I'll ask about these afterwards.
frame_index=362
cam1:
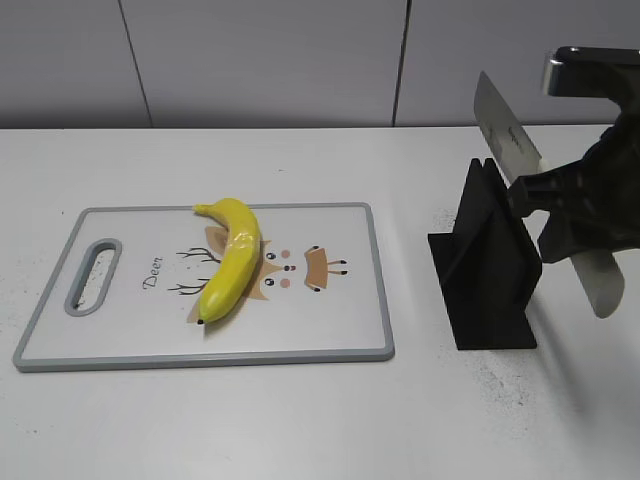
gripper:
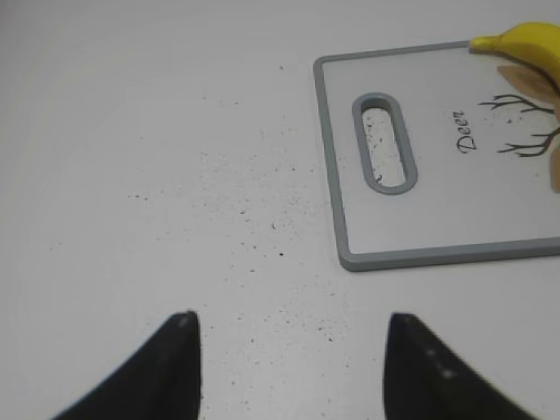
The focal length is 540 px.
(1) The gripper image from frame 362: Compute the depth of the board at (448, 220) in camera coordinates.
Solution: ~15.2 in
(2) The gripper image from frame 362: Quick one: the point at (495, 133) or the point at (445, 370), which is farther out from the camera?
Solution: The point at (495, 133)
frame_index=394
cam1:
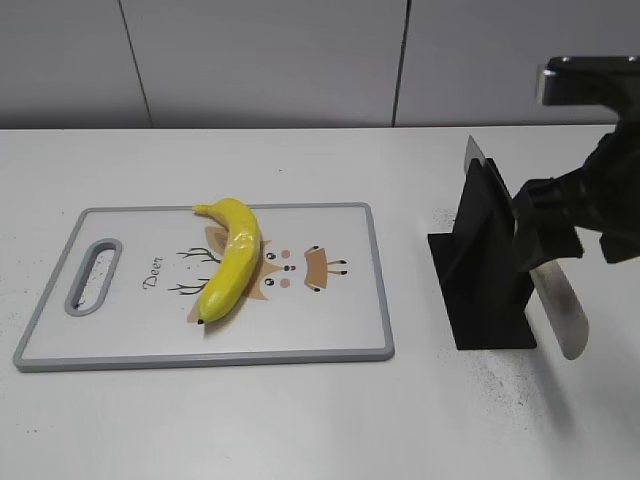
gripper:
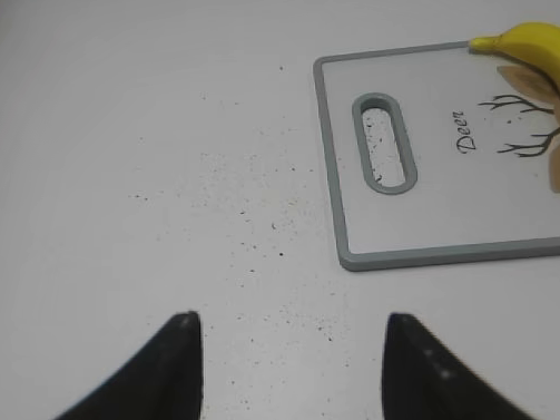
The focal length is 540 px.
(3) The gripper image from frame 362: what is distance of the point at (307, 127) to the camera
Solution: ~18.2 in
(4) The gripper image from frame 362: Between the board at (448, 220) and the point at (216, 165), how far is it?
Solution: ~7.3 in
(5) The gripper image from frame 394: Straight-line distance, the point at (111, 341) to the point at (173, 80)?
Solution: ~10.2 in
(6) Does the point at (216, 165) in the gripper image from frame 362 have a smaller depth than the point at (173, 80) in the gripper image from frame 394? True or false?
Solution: True
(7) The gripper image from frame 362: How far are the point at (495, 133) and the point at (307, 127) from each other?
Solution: ~5.9 in
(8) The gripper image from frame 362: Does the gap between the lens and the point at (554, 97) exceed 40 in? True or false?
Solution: False
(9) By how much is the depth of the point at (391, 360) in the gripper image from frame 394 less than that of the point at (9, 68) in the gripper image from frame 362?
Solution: 17.2 in
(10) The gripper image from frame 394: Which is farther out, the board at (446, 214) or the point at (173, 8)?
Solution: The point at (173, 8)
